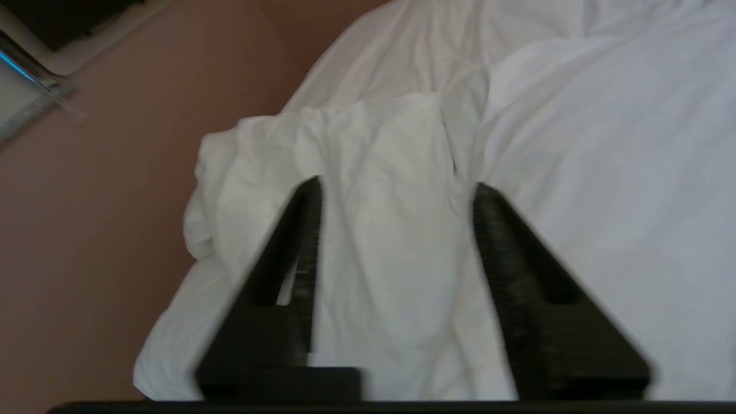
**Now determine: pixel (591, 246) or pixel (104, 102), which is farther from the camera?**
Pixel (104, 102) lies farther out.

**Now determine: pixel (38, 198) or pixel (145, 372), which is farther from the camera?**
Pixel (38, 198) lies farther out.

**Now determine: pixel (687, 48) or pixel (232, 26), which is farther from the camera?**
Pixel (232, 26) lies farther out.

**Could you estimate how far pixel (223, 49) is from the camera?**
Estimated at 2.12 m.

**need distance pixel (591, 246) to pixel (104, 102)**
Roughly 1.87 m.

